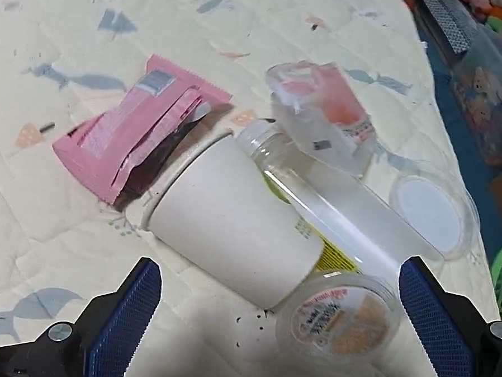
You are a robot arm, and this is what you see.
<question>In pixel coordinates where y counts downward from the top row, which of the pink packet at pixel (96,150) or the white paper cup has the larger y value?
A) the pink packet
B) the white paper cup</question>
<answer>B</answer>
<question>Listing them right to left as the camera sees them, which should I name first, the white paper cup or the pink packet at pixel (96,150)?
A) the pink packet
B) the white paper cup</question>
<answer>B</answer>
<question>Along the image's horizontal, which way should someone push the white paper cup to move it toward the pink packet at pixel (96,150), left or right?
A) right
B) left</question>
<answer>B</answer>
